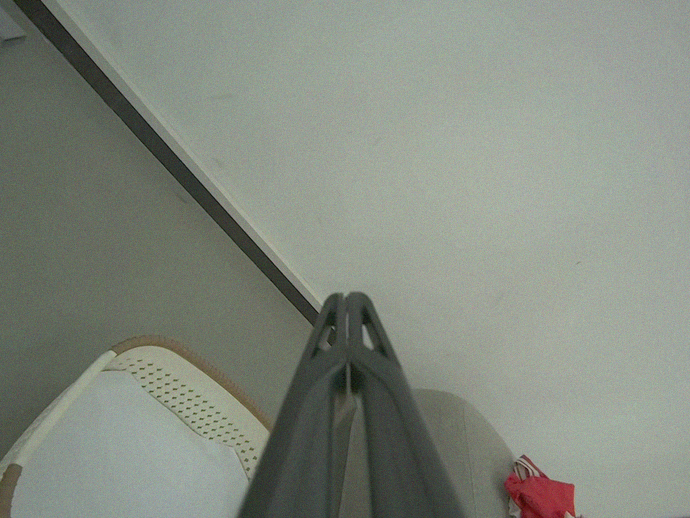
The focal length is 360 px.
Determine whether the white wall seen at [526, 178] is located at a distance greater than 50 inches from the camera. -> nope
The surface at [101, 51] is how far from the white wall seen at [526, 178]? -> 29.8 inches
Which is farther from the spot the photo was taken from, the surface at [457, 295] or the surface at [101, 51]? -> the surface at [457, 295]
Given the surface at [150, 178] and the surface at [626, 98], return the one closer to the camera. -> the surface at [626, 98]
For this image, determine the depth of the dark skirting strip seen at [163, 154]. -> 26.9 inches
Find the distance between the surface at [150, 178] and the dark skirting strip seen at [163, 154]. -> 2.3 inches
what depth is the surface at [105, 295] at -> 20.0 inches
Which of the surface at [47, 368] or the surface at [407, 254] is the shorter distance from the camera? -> the surface at [47, 368]
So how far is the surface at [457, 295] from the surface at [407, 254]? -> 6.2 inches
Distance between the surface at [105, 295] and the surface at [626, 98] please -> 32.9 inches
